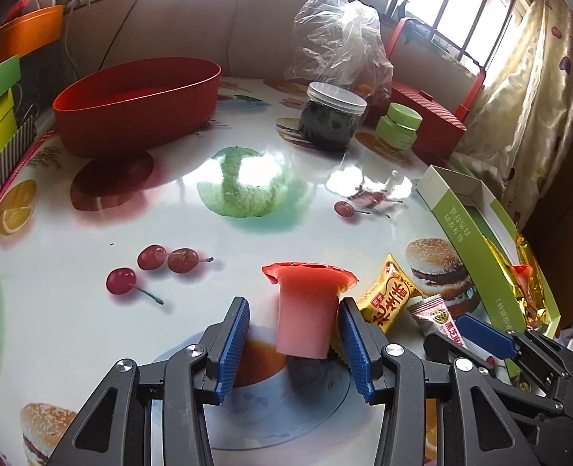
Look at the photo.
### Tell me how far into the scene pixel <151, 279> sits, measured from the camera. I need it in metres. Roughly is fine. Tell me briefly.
Relative to the camera, pixel <151, 279> sits at a depth of 0.13 m.

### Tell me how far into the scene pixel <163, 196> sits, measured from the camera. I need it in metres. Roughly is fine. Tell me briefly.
Relative to the camera, pixel <163, 196> sits at a depth of 0.17 m.

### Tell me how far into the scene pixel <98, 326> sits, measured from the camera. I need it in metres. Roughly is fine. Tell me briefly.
Relative to the camera, pixel <98, 326> sits at a depth of 0.10 m.

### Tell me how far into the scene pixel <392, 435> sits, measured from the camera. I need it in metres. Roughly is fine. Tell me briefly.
Relative to the camera, pixel <392, 435> sits at a depth of 0.04 m.

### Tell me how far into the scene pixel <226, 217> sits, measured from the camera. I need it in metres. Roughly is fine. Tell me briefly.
Relative to the camera, pixel <226, 217> sits at a depth of 0.17 m.

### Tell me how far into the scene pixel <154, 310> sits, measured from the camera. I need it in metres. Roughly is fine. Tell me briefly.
Relative to the camera, pixel <154, 310> sits at a depth of 0.11 m.

